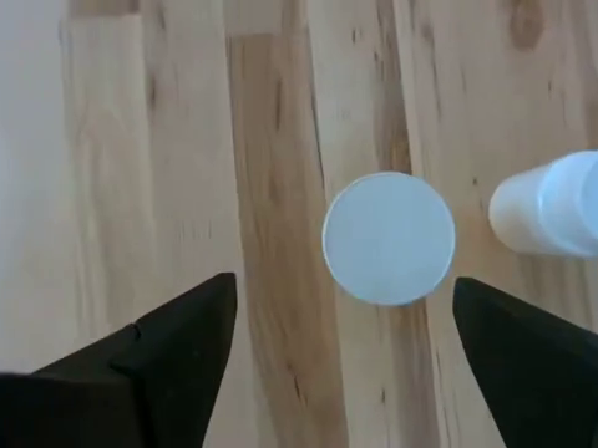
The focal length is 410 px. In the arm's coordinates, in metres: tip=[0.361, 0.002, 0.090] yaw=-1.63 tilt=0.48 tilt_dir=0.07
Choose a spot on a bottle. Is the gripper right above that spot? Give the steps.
Bottle: at (388, 237)
Where the gripper would land: (352, 294)
Gap right in the picture ≈ 0.012 m
Gap up in the picture ≈ 0.019 m
Picture right, in the arm's axes = (cos(yaw), sin(yaw)) = (cos(-1.63), sin(-1.63)) = (-0.059, -0.998)
Picture up, in the arm's axes = (-sin(yaw), cos(yaw)) = (0.998, -0.059)
Move = gap right × picture right + gap up × picture up = 0.012 × (-0.059, -0.998) + 0.019 × (0.998, -0.059) = (0.018, -0.013) m
Target = tip + move = (0.361, 0.002) + (0.018, -0.013) = (0.379, -0.011) m
Length of the move = √(0.018² + (-0.013)²) = 0.022 m
Lined up (within 0.02 m)? 0.022 ≥ 0.02, so no
